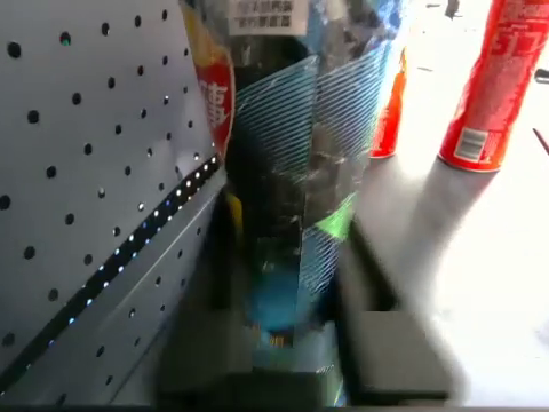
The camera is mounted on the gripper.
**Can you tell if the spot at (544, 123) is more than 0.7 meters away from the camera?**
no

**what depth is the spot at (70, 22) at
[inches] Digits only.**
5.1

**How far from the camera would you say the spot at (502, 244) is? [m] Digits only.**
0.304

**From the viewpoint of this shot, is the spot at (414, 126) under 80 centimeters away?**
yes

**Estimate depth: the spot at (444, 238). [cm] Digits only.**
30.9

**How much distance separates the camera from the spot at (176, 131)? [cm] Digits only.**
21.0

